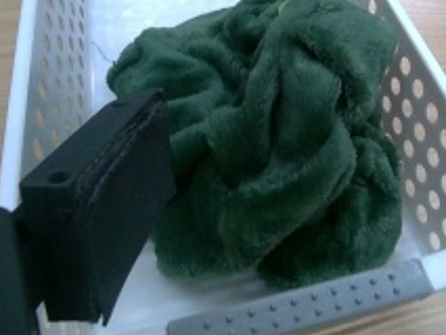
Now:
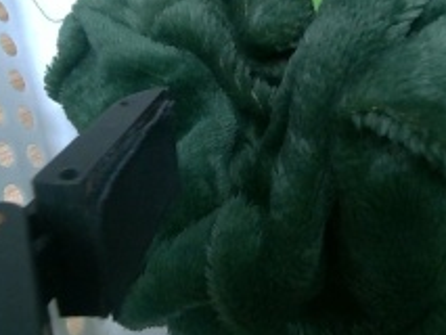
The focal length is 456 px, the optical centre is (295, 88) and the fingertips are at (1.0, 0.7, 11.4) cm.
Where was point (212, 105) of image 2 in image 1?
[211, 85]
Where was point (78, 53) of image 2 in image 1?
[134, 58]
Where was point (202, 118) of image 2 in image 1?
[203, 90]
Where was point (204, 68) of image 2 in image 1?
[211, 68]
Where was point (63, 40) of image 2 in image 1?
[127, 51]
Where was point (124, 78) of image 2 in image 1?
[164, 66]
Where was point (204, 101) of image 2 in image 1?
[206, 84]
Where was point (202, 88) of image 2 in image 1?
[207, 78]
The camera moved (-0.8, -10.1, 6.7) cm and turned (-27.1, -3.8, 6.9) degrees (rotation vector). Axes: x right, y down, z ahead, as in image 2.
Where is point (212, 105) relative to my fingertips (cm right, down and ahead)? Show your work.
In image 1: (211, 85)
Lens distortion: small
With the camera's turn undone = (211, 85) rotated by (27.1, 3.8, -6.9) degrees = (220, -137)
Disparity in y = -137 − 105 = -242 px
Pixels from centre = -137 − 88 = -225 px
Depth = (focal length × move down − pixels from centre × move ahead) / disparity = (456 × (-10.1) − (-225) × 6.7) / (-242) = (-4605.6 − (-1507.5)) / (-242) = -3098.1 / (-242) = 12.8 cm
Right of the camera = (x − centre x) × depth / focal length = (212 − 295) × 12.8 / 456 = -2.3 cm
Down from the camera = (y − centre y) × depth / focal length = (105 − 88) × 12.8 / 456 = 0.5 cm
Offset = (right, down, depth) − fingertips = (-2.3, 0.5, 12.8) − (1.0, 0.7, 11.4) = (-3.3, -0.2, 1.4) cm
Would closing now pinch that exact spot? maybe
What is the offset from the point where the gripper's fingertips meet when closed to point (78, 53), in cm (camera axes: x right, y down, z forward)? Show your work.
In image 1: (134, 58)
Lens distortion: small
With the camera's turn undone = (134, 58) rotated by (27.1, 3.8, -6.9) degrees = (130, -158)
Disparity in y = -158 − 53 = -211 px
Pixels from centre = -158 − 88 = -246 px
Depth = (focal length × move down − pixels from centre × move ahead) / disparity = (456 × (-10.1) − (-246) × 6.7) / (-211) = (-4605.6 − (-1648.2)) / (-211) = -2957.4 / (-211) = 14.0 cm
Right of the camera = (x − centre x) × depth / focal length = (78 − 295) × 14.0 / 456 = -6.7 cm
Down from the camera = (y − centre y) × depth / focal length = (53 − 88) × 14.0 / 456 = -1.1 cm
Offset = (right, down, depth) − fingertips = (-6.7, -1.1, 14.0) − (1.0, 0.7, 11.4) = (-7.7, -1.8, 2.6) cm
Would closing now pinch that exact spot? no
